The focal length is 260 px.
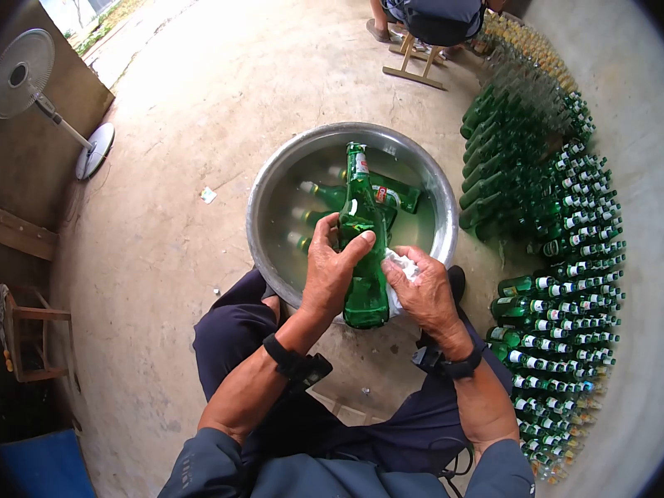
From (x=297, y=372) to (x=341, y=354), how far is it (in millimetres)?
481

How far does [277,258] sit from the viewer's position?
54.9cm

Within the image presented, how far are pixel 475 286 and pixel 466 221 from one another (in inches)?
9.29

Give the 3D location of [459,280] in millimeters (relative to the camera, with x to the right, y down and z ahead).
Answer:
(426, 104, 776)

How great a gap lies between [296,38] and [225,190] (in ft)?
3.32

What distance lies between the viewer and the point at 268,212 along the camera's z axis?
0.57 m

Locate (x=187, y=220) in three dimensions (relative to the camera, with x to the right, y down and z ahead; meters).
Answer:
(-0.546, -0.108, 0.849)

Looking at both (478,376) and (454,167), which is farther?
(454,167)

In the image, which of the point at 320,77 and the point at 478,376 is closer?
the point at 478,376

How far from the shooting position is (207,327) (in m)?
0.33

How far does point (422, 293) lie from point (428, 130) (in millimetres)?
887

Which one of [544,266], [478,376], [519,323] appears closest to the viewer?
[478,376]

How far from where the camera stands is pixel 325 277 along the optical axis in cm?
30.1

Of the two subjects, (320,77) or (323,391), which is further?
(320,77)

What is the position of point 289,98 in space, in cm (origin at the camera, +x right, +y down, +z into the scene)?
(-18.7, -65.8, 96.2)

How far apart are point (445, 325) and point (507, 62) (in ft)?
4.43

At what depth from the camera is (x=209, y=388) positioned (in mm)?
322

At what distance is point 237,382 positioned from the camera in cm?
28.1

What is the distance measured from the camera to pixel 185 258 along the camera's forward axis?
0.82 meters

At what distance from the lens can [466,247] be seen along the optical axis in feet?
2.72

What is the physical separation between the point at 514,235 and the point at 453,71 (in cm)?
94.7

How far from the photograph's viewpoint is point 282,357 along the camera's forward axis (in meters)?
0.30

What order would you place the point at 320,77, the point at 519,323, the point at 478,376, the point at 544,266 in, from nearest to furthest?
the point at 478,376, the point at 519,323, the point at 544,266, the point at 320,77
